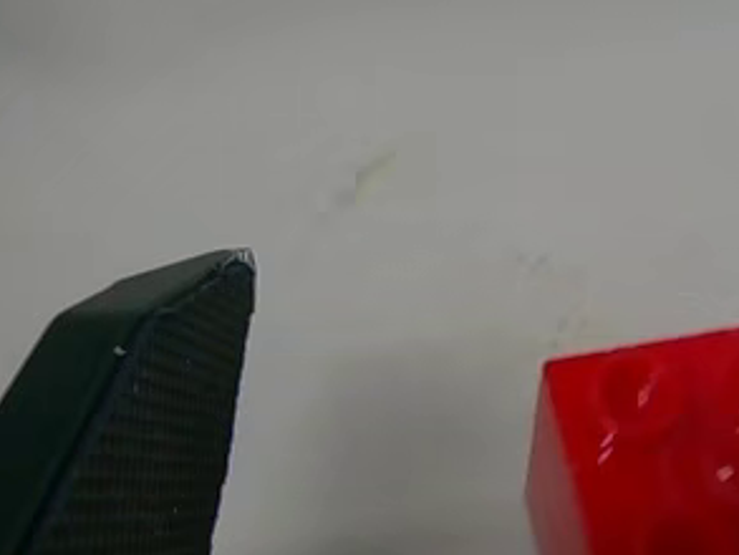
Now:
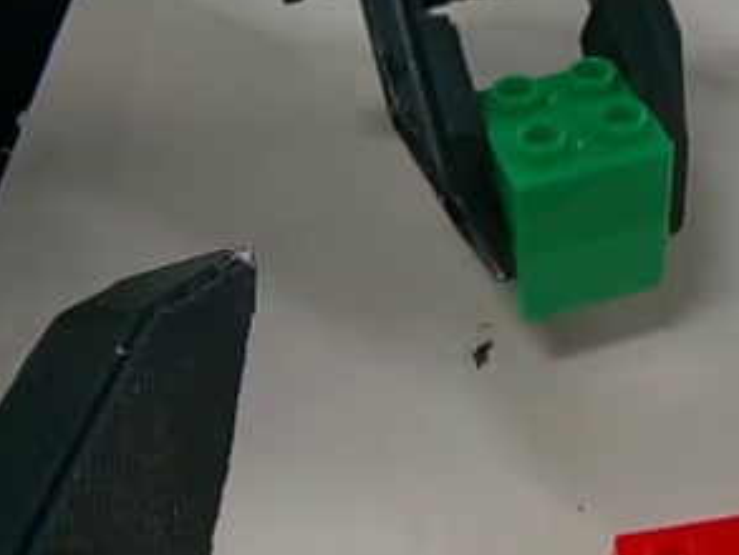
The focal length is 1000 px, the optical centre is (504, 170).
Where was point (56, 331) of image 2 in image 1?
on the gripper
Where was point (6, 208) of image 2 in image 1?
out of view
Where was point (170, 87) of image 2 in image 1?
out of view
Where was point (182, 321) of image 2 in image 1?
on the gripper
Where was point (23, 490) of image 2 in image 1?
on the gripper
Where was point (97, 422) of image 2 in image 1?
on the gripper
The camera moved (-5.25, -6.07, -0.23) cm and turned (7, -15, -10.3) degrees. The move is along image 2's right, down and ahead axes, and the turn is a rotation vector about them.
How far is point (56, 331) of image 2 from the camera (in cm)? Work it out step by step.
Match in image 1: it moves with the camera, so can't triangulate
Depth ≈ 7.6 cm
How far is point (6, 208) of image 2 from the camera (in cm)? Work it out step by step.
Match in image 1: out of view, so can't triangulate
Depth ≈ 24.5 cm
